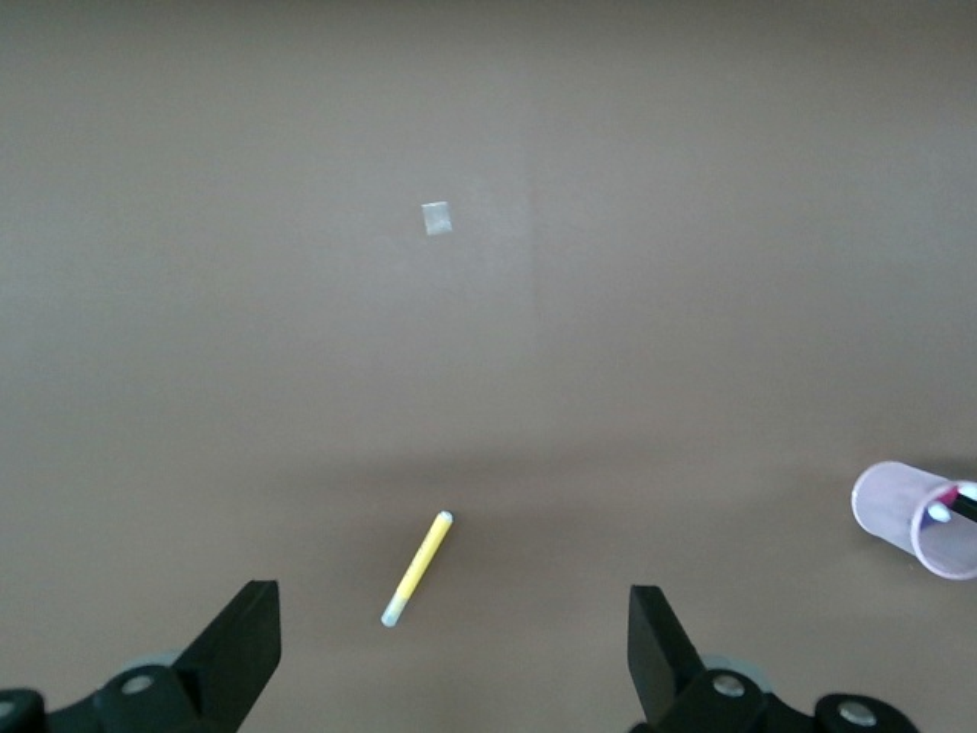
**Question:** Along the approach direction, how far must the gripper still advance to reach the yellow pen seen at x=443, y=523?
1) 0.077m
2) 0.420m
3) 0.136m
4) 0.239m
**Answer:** 2) 0.420m

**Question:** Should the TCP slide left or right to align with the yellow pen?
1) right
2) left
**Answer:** 2) left

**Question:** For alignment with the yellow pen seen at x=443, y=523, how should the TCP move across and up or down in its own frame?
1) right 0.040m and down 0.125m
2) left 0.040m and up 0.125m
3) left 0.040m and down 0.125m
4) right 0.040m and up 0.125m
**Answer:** 3) left 0.040m and down 0.125m

